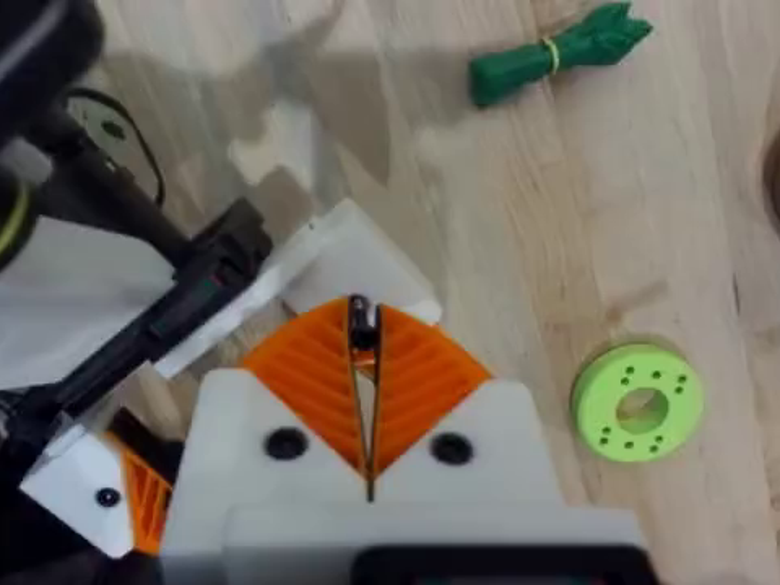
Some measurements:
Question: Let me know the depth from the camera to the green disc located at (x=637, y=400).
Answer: Somewhere near 17.1 inches.

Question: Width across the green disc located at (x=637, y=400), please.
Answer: Something like 3.4 inches.

